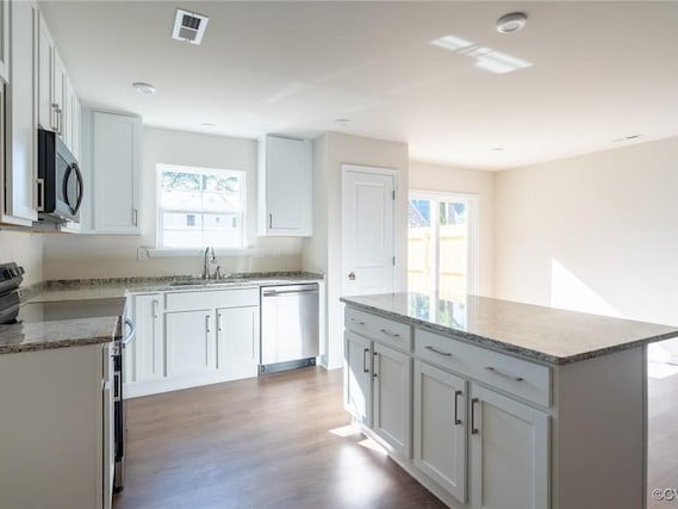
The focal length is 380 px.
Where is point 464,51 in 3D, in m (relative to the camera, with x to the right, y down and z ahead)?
(0.77, -1.25, 2.34)

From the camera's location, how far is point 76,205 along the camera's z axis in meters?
2.43

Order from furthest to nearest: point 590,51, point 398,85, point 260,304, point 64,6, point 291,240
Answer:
1. point 291,240
2. point 260,304
3. point 398,85
4. point 590,51
5. point 64,6

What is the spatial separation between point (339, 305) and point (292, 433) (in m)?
1.65

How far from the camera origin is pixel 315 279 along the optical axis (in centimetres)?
411

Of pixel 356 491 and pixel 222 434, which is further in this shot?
pixel 222 434

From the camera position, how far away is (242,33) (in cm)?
217

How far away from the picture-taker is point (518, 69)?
2.57 metres

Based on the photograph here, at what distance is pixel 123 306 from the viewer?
2.40 metres

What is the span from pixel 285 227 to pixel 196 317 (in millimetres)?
1337

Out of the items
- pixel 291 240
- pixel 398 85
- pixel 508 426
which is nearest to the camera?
pixel 508 426

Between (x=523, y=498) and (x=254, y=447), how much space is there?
166cm

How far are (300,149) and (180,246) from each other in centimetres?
170

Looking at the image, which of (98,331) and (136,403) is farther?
(136,403)

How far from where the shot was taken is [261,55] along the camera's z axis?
7.91 feet

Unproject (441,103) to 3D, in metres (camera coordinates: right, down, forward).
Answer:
(0.87, -1.28, 3.21)

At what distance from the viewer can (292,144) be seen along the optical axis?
4283mm

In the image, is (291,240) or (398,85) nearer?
(398,85)

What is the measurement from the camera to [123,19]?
205 cm

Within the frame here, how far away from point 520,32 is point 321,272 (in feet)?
9.26

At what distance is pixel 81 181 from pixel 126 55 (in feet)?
2.79

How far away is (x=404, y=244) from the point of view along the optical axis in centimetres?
451

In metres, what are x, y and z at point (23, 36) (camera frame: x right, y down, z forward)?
(-1.40, -0.97, 1.71)
